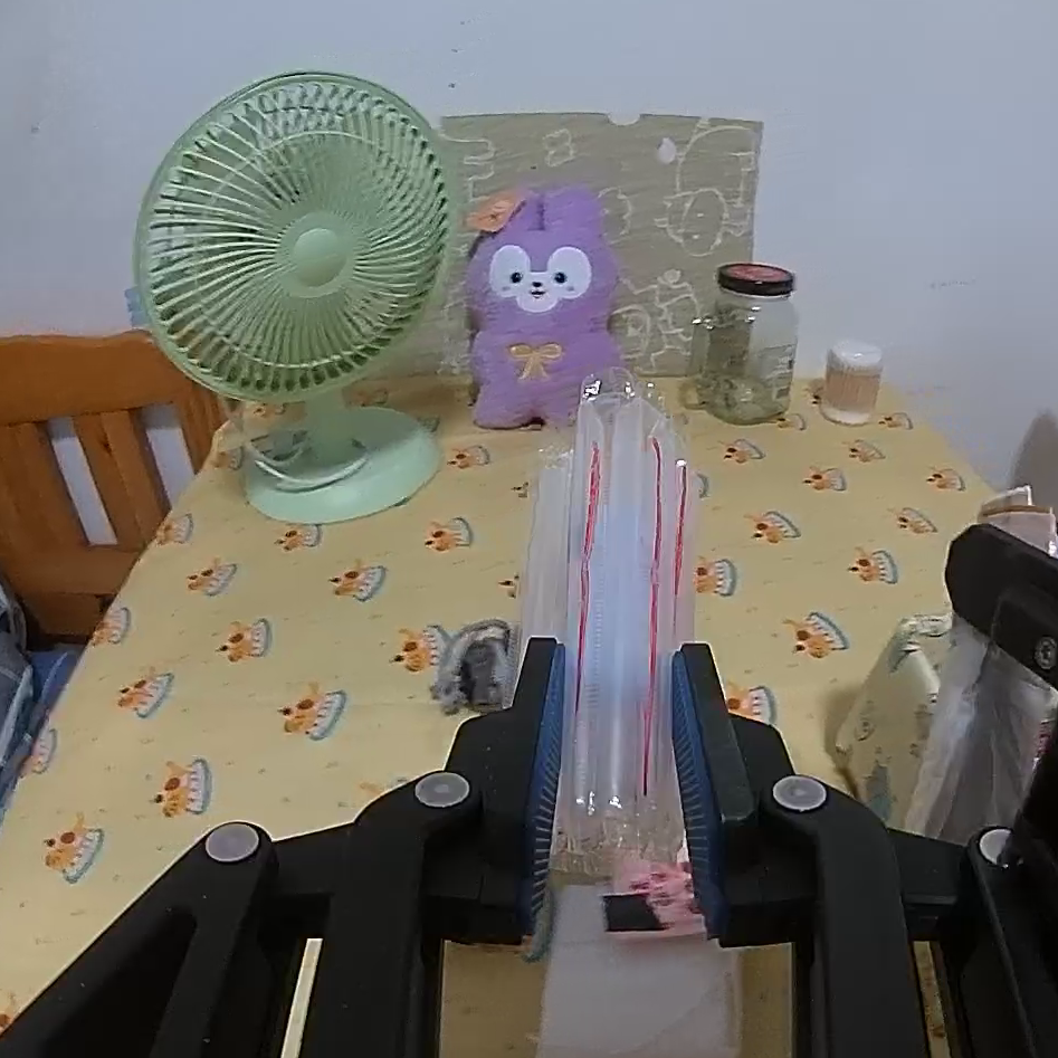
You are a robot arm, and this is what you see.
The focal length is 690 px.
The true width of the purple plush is 5 inches.
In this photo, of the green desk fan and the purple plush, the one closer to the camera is the green desk fan.
